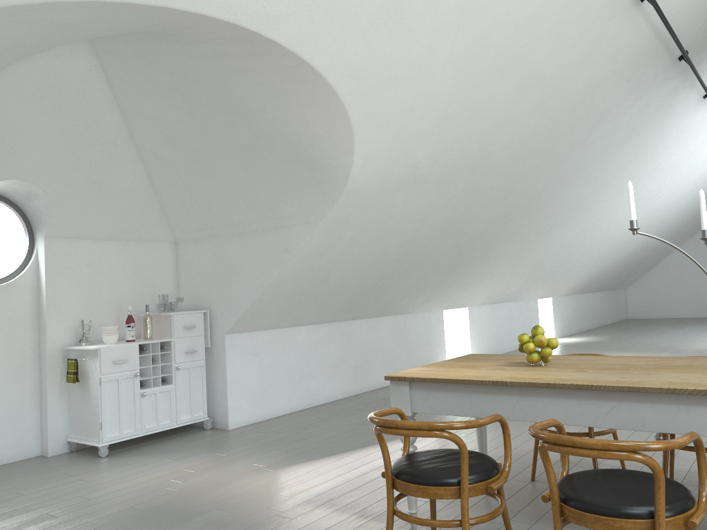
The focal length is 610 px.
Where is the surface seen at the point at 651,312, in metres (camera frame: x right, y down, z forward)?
(8.81, 1.96, 18.09)

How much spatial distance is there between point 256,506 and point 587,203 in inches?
284

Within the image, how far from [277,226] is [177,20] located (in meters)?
2.57

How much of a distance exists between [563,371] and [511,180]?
4.15 metres

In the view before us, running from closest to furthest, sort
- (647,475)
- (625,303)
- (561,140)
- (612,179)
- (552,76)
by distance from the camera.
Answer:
(647,475)
(552,76)
(561,140)
(612,179)
(625,303)

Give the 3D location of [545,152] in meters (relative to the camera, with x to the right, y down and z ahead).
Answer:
(2.12, -1.03, 6.74)

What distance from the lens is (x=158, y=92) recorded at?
4538 mm

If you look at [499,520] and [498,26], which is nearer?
[499,520]

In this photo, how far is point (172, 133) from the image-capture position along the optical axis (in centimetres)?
495

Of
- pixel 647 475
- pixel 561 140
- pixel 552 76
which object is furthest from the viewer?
pixel 561 140

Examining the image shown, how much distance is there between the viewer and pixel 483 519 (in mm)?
2435

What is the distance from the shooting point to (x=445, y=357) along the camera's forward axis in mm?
9368

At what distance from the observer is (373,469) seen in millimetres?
4284

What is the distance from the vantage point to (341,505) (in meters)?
3.59

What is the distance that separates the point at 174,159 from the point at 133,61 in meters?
1.10

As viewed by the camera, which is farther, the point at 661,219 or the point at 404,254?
the point at 661,219

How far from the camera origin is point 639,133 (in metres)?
7.96

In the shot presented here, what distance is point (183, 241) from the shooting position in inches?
250

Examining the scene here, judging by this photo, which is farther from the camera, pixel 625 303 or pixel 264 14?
pixel 625 303

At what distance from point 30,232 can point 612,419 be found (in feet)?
16.3

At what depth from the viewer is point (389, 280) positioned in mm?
7192

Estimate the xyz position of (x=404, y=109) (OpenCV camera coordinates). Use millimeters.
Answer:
(380, -1028, 4582)

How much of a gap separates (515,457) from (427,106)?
2680 millimetres
